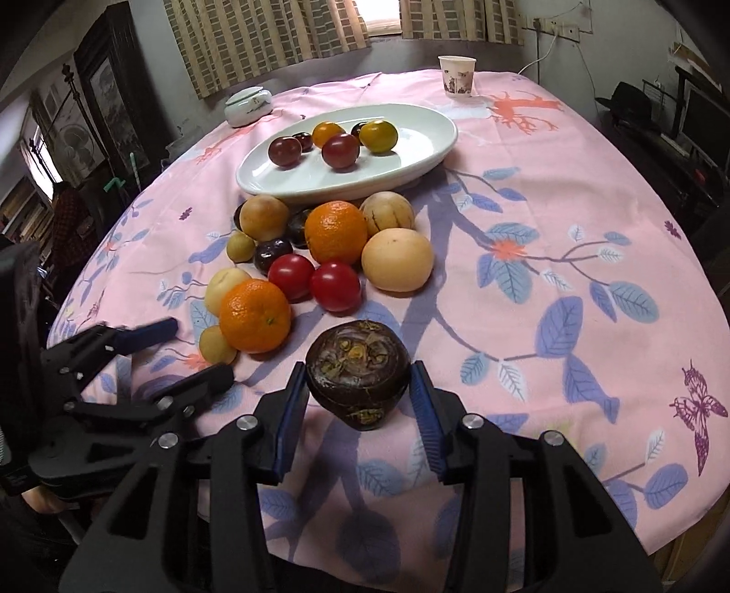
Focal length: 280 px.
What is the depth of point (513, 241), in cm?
18.1
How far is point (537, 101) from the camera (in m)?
0.335
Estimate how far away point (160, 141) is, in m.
1.221
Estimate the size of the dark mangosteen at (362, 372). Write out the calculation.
Real span: about 4.4 cm
Edge pixels: (317, 338), (399, 400)
Span in pixels = sqrt((399 - 317)^2 + (400 - 338)^2) = 103 px
